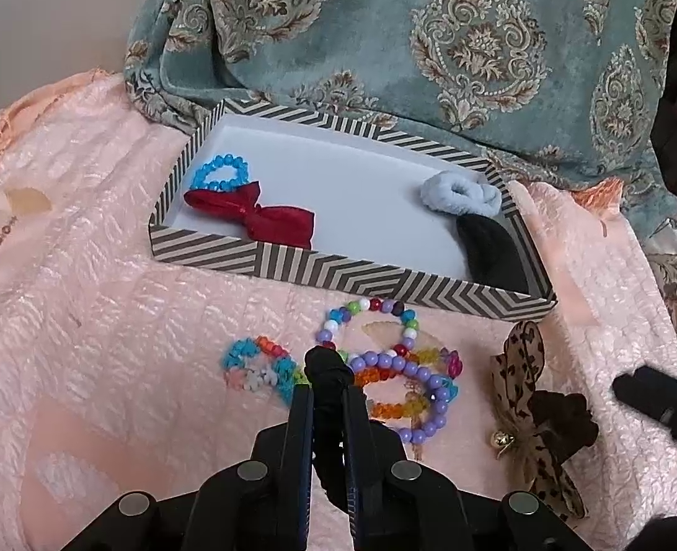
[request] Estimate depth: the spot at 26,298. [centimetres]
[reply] 18.3 centimetres from the camera.
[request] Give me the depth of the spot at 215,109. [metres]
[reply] Around 0.360 metres.
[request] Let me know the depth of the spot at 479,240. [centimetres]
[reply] 33.4 centimetres or so.
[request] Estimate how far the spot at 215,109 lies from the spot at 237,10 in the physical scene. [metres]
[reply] Around 0.157 metres.
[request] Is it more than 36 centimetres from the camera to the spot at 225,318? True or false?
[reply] false
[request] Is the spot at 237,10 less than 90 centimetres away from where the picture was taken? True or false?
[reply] true
